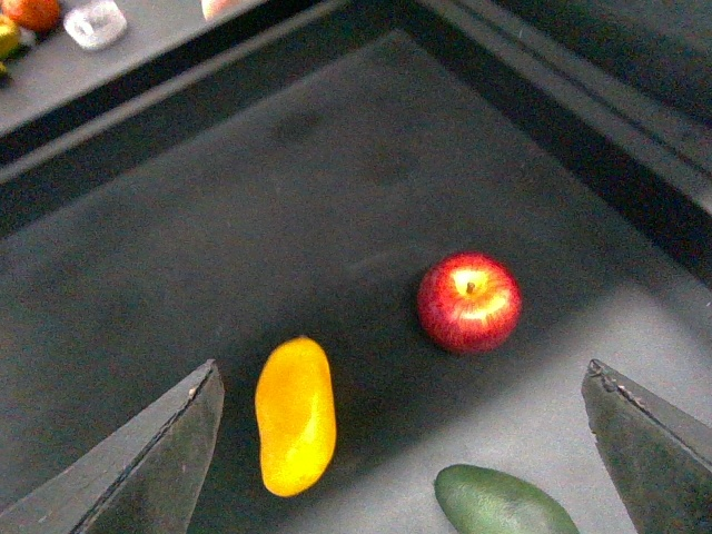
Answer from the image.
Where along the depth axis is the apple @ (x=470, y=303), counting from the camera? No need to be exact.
roughly 33 cm

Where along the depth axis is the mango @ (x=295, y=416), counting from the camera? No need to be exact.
roughly 33 cm

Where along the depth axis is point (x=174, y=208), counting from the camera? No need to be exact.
roughly 53 cm

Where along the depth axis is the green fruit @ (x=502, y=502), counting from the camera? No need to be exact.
roughly 28 cm

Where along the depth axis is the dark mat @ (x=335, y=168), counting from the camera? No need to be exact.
roughly 50 cm

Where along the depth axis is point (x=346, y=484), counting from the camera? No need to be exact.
roughly 34 cm

